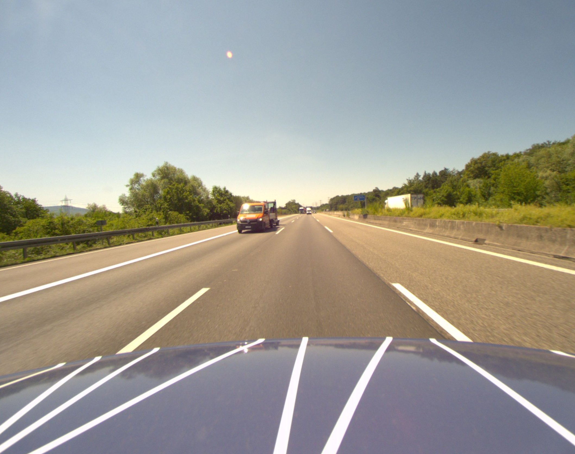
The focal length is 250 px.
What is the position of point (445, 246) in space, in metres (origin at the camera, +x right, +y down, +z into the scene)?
(6.30, 0.75, 9.44)

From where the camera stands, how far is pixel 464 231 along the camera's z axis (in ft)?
34.5

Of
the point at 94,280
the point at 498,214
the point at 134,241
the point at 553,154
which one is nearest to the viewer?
the point at 94,280

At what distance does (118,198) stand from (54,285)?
41.2 metres

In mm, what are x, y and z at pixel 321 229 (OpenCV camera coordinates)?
(2888, 161, 20091)

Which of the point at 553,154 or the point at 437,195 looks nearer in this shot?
the point at 553,154

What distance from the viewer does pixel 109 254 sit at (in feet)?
39.1

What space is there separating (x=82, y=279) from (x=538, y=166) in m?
53.7

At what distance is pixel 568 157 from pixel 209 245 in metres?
48.4

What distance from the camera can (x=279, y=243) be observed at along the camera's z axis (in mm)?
12689

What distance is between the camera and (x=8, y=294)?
6198mm

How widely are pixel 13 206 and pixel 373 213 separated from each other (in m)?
69.1

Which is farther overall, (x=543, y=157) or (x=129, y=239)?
(x=543, y=157)

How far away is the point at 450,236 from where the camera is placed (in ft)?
37.2

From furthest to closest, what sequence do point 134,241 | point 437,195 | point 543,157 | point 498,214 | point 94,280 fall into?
1. point 437,195
2. point 543,157
3. point 134,241
4. point 498,214
5. point 94,280

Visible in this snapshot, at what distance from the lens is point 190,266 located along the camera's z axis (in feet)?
26.8

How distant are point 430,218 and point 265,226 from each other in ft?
37.2

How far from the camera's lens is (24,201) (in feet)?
195

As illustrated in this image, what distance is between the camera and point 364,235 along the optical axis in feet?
47.5

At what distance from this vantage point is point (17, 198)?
59.1m

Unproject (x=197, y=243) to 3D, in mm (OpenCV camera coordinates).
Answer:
(-4798, 873, 13955)

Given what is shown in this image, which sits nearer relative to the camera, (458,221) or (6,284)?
(6,284)

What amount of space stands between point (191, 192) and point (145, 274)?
112 feet
